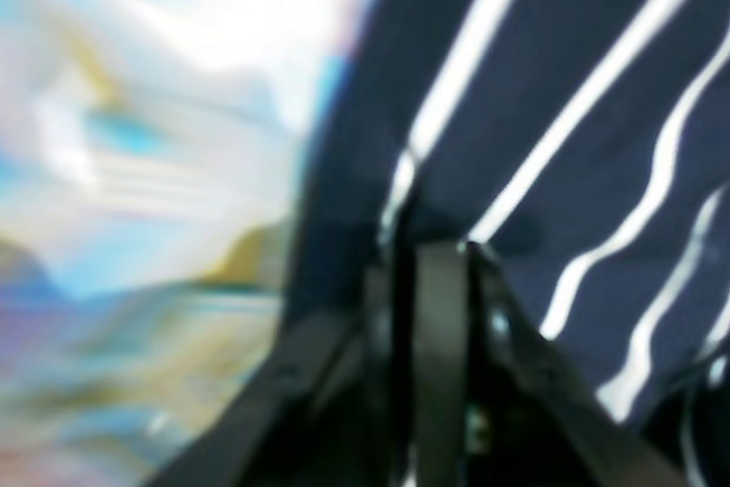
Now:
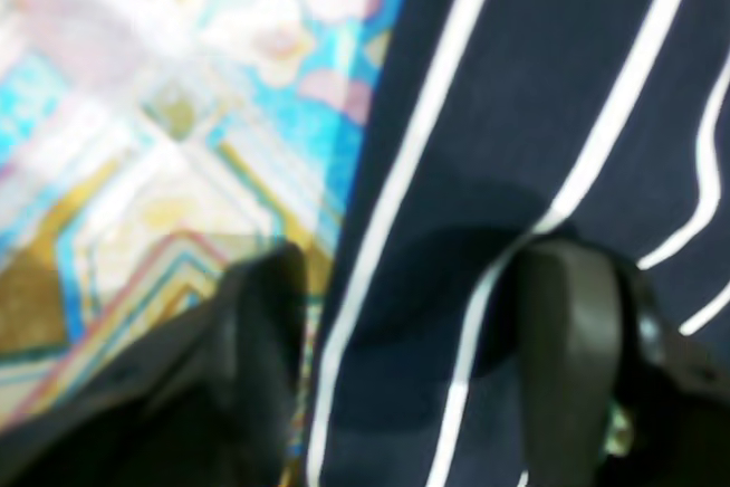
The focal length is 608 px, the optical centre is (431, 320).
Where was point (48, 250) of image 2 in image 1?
moved
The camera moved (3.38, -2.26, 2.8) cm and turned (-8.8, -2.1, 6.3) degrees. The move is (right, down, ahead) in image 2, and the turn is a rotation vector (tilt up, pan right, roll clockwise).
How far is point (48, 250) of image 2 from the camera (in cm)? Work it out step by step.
Match in image 1: it moved, so can't triangulate
Estimated depth ≈ 8.2 cm
